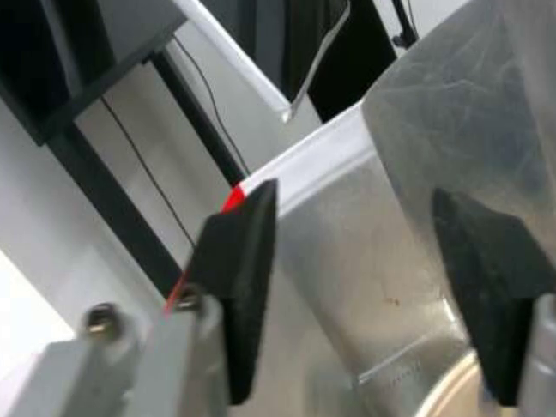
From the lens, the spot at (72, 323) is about 0.753 m away.
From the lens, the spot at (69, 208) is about 0.822 m away.
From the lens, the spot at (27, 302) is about 0.723 m away.
